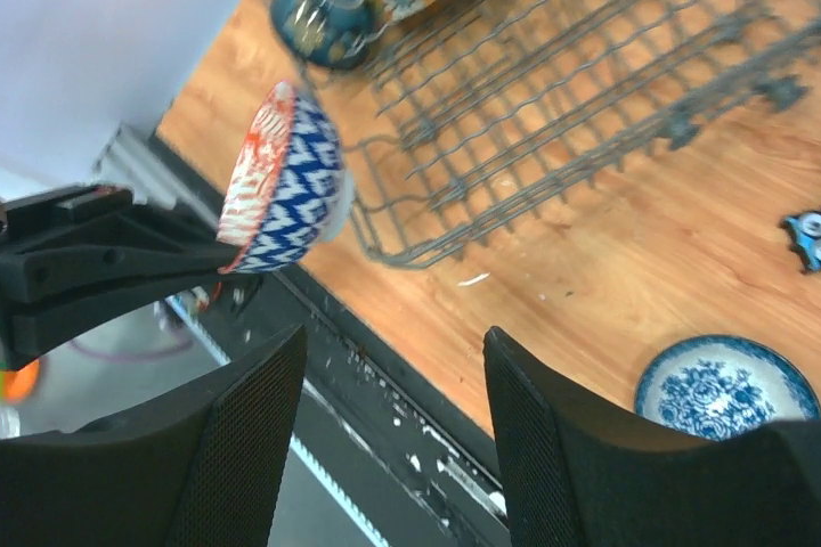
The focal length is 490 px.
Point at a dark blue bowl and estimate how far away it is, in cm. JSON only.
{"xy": [322, 27], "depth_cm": 52.1}
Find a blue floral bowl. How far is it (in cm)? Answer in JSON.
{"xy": [721, 386], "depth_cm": 39.6}
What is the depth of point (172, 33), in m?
0.75
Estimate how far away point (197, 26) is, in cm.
76.9
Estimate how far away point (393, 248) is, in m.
0.55
